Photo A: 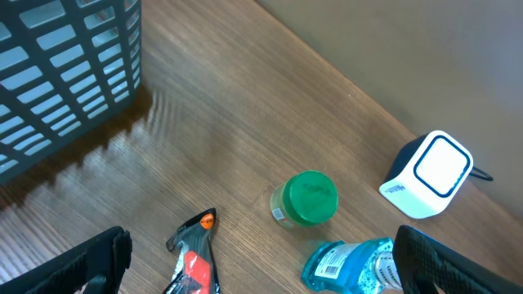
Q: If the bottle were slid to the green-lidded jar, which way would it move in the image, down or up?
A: up
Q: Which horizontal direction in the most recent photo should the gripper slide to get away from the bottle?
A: left
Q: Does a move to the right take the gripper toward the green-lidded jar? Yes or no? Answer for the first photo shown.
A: Yes.
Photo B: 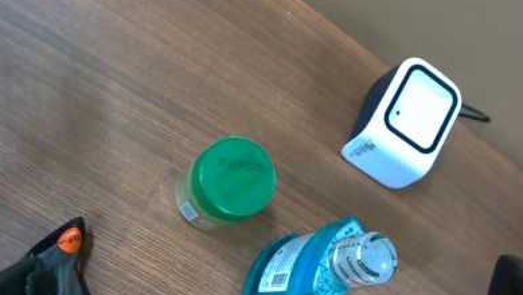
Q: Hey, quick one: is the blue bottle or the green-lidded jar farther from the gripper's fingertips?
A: green-lidded jar
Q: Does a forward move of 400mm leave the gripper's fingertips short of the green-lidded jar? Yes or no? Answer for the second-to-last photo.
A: No.
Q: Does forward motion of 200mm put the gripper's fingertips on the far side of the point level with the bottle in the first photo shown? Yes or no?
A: Yes.
